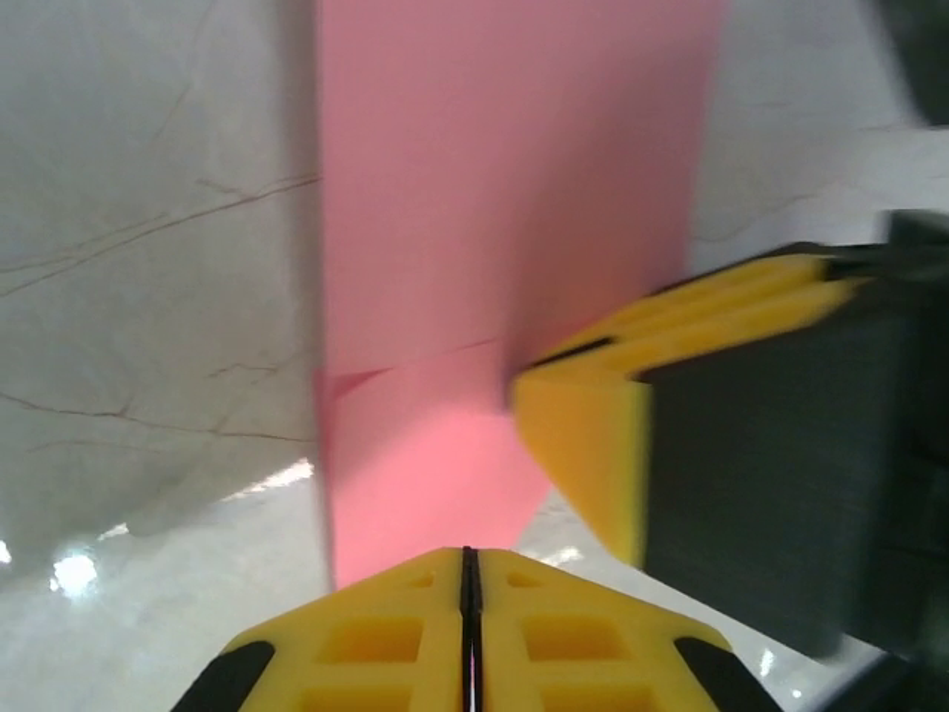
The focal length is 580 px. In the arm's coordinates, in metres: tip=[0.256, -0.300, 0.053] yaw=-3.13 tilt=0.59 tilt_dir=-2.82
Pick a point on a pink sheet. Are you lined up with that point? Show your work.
Pink sheet: pixel (512, 140)
Going straight down, the gripper lands at: (382, 490)
Offset right in the picture ≈ 0.030 m
Offset up in the picture ≈ 0.069 m
Picture right, in the arm's axes = (cos(yaw), sin(yaw)) = (cos(-3.13), sin(-3.13)) = (-1.000, -0.012)
Picture up, in the arm's axes = (-sin(yaw), cos(yaw)) = (0.012, -1.000)
Move = offset right · picture right + offset up · picture up = 0.030 · (-1.000, -0.012) + 0.069 · (0.012, -1.000) = (-0.029, -0.069) m
New position = tip + move = (0.256, -0.300) + (-0.029, -0.069) = (0.227, -0.369) m
Length of the move = √((-0.029)² + (-0.069)²) = 0.075 m
Lined up (within 0.02 m)? 0.075 ≥ 0.02, so no
